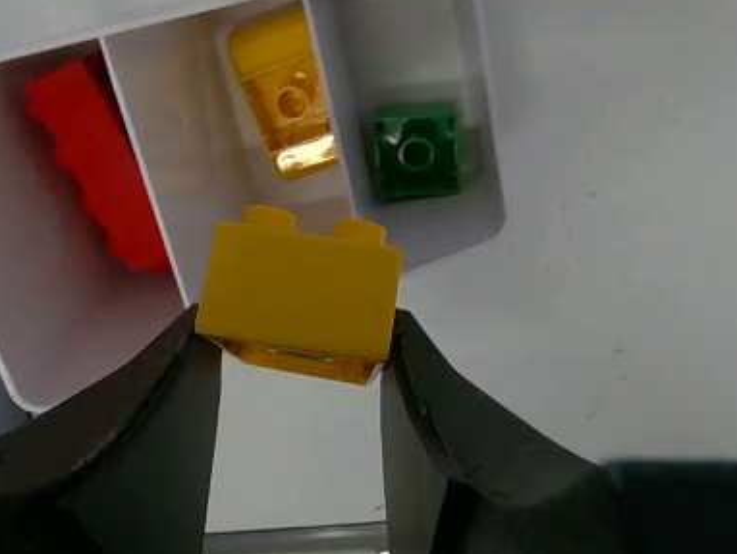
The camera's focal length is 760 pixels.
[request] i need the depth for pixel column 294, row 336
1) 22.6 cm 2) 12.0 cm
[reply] 2) 12.0 cm
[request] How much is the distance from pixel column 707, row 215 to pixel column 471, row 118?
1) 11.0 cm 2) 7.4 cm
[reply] 1) 11.0 cm
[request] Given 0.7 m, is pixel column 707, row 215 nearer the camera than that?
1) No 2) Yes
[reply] 2) Yes
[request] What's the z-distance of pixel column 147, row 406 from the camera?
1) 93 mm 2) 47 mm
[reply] 1) 93 mm
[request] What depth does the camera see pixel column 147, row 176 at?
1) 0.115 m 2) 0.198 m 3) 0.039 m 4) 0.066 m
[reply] 2) 0.198 m
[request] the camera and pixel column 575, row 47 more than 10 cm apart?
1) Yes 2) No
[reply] 1) Yes
